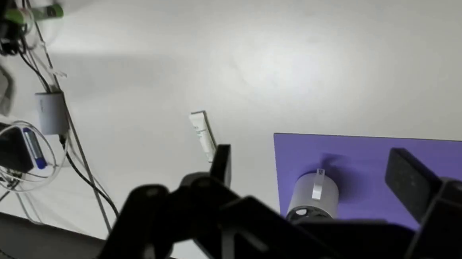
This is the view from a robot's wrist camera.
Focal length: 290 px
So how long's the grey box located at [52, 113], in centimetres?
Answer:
9.2 centimetres.
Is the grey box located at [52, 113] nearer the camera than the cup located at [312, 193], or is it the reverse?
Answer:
The cup.
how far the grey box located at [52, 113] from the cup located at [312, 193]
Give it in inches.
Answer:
22.5 inches.
